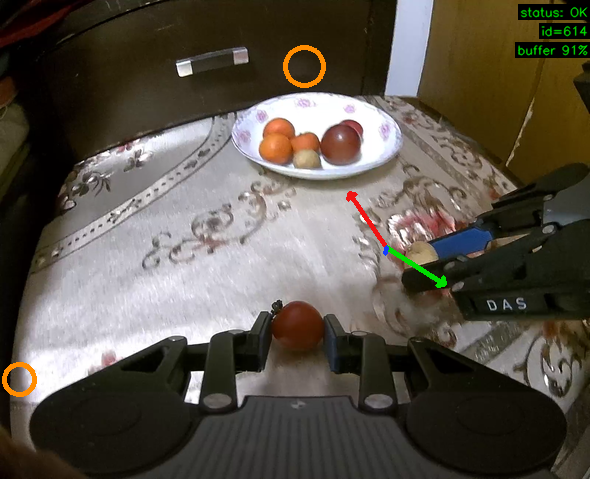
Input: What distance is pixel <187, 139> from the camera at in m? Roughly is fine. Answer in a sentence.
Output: The z-distance from the camera to pixel <187, 139> is 0.31m.
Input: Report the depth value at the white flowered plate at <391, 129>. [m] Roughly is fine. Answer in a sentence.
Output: The camera sees the white flowered plate at <391, 129> at a depth of 0.27m.
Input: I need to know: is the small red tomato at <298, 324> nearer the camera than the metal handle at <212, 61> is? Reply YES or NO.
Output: YES
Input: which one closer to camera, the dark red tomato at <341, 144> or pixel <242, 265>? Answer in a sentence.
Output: Of the two, the dark red tomato at <341, 144> and pixel <242, 265>, the one nearest the camera is pixel <242, 265>.
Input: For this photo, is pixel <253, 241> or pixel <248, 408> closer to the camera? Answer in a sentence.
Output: Of pixel <253, 241> and pixel <248, 408>, the shallower in depth is pixel <248, 408>.
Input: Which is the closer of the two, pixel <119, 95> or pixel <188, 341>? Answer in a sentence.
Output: Between pixel <188, 341> and pixel <119, 95>, the nearer to the camera turns out to be pixel <188, 341>.
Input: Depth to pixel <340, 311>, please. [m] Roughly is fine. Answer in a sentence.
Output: Relative to the camera, pixel <340, 311> sits at a depth of 0.18m.
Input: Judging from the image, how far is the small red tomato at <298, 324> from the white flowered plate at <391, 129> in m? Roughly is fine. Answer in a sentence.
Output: The actual distance between the small red tomato at <298, 324> and the white flowered plate at <391, 129> is close to 0.24m.
